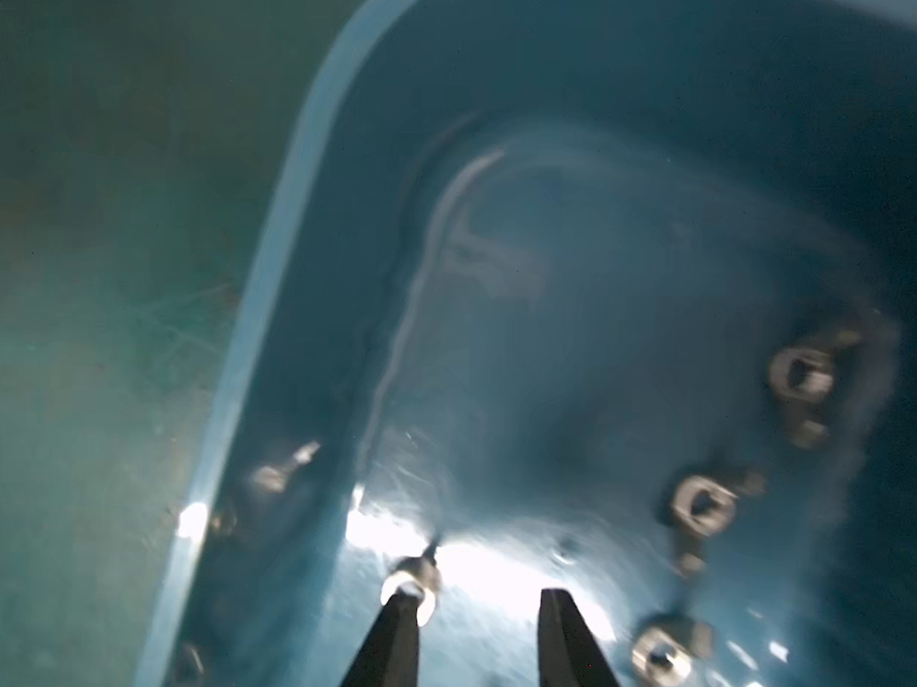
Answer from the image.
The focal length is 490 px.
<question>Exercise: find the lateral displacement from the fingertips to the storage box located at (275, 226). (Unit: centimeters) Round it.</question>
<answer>3 centimeters to the left</answer>
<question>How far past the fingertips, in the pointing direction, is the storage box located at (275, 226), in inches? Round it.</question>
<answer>1 inch</answer>
